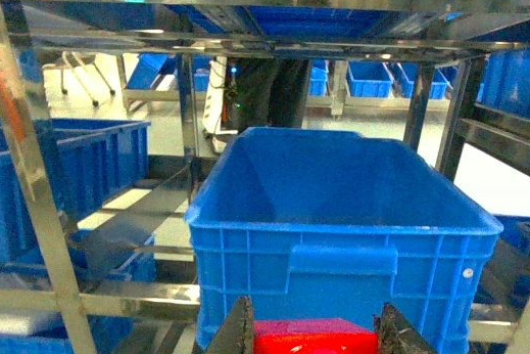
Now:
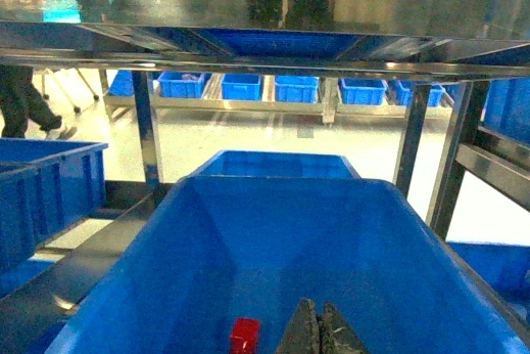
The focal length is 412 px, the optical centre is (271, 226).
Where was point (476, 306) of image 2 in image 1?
[463, 201]
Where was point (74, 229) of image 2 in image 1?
[122, 196]
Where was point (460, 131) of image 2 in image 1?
[459, 107]
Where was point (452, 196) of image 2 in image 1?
[452, 170]
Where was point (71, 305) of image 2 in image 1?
[137, 245]
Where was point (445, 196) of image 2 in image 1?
[447, 166]
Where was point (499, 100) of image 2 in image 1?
[494, 82]
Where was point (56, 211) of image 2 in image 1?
[114, 174]
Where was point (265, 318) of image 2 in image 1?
hidden
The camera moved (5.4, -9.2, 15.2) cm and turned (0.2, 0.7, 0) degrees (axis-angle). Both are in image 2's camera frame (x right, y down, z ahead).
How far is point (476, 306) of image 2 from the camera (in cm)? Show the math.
Same point in image 1: (463, 201)
Lens distortion: small
Without the rotation = (463, 201) rotated by (-0.2, -0.7, 0) degrees = (457, 203)
Shift in y = 203 - 306 = -103 px
Pixels from centre = 203 - 226 = -23 px
Depth = (focal length * move down - pixels from centre * move ahead) / shift = (412 * (-9.2) - (-23) * 15.2) / (-103) = (-3790.4 - (-349.6)) / (-103) = -3440.8 / (-103) = 33.4 cm
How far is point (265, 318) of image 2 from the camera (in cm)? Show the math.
Same point in image 1: hidden, so can't triangulate
Estimated depth: about 57.7 cm
